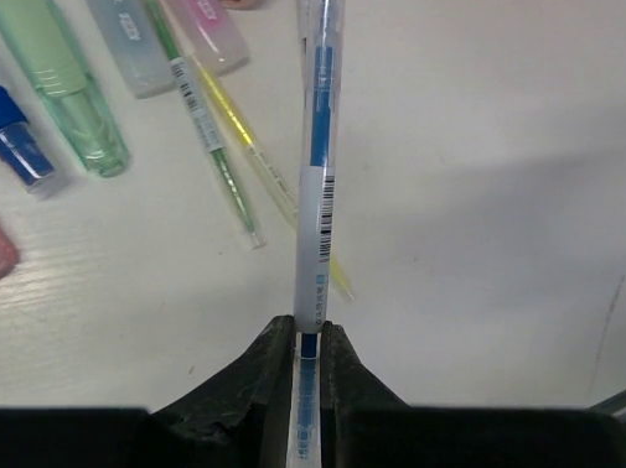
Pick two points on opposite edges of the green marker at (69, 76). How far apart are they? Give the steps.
Real size ≈ 2.6 cm
Opposite edges: (39, 95), (87, 67)
Apparent size = sqrt((87 - 39)^2 + (95 - 67)^2) = 56 px
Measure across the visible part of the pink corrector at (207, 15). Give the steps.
Real size ≈ 2.3 cm
Opposite edges: (185, 29), (223, 6)
Apparent size = sqrt((223 - 185)^2 + (29 - 6)^2) = 44 px
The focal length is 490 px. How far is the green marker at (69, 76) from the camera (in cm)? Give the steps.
Distance = focal length * real size / apparent size = 490 * 2.6 / 56 = 22.8 cm
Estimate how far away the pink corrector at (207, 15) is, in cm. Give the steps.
Distance = focal length * real size / apparent size = 490 * 2.3 / 44 = 25.6 cm
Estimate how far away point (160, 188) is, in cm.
23.9
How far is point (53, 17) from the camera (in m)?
0.217
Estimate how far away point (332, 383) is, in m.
0.094
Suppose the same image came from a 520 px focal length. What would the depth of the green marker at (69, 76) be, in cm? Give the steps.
Distance = focal length * real size / apparent size = 520 * 2.6 / 56 = 24.1 cm
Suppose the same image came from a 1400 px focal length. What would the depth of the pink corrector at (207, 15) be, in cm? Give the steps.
Distance = focal length * real size / apparent size = 1400 * 2.3 / 44 = 73.2 cm
